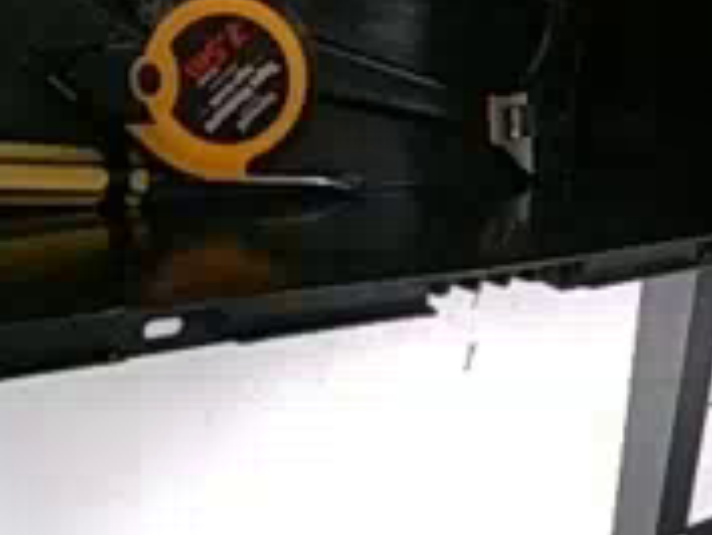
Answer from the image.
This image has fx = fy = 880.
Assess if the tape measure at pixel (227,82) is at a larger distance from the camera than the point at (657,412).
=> No.
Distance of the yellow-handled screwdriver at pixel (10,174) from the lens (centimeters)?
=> Its depth is about 32.8 cm.
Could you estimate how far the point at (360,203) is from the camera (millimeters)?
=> Approximately 397 mm.
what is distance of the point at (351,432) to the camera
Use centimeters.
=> The point at (351,432) sits about 44.5 cm away.
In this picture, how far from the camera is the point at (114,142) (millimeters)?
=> It's roughly 347 mm from the lens.
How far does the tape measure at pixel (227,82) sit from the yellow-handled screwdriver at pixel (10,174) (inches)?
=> Best guess: 3.2 in.
